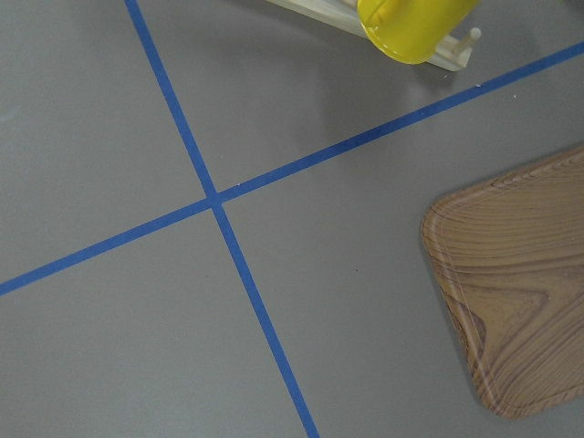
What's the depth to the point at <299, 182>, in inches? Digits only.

15.3

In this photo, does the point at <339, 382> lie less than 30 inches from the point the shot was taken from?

yes

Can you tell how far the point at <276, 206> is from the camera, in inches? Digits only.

15.3

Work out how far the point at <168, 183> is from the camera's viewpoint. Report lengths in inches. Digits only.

15.2

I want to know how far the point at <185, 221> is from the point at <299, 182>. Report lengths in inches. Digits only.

4.3

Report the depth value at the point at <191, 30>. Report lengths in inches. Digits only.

15.1

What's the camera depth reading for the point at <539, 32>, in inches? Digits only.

15.3

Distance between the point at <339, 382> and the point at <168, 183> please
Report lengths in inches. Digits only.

9.5

